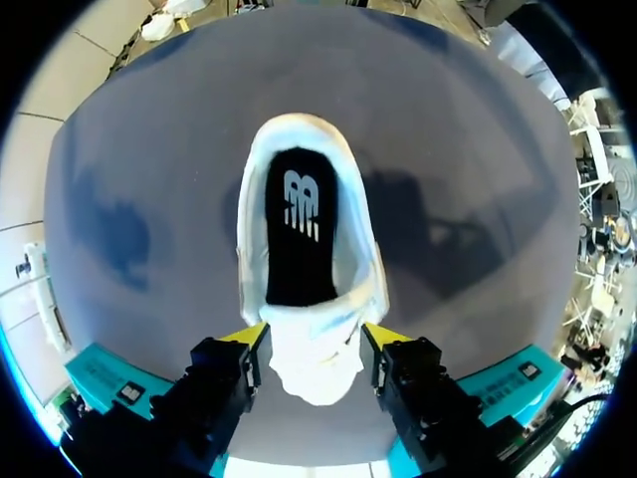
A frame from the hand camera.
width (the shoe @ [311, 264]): 9.1 cm
